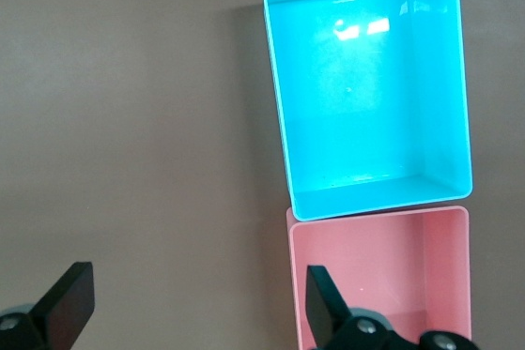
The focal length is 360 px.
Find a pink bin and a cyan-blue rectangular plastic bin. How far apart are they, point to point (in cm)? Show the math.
Pink bin: pixel (398, 266), depth ≈ 59.4 cm
Cyan-blue rectangular plastic bin: pixel (365, 34), depth ≈ 55.7 cm
Offset in the image plane ≈ 37.7 cm
Depth offset = 59.4 − 55.7 = 3.7 cm
Straight-line distance = √(offset in the image plane² + depth offset²) = √(37.7² + 3.7²) = 37.9 cm
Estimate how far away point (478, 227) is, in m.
0.584
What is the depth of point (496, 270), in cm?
59.1
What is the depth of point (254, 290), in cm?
60.4
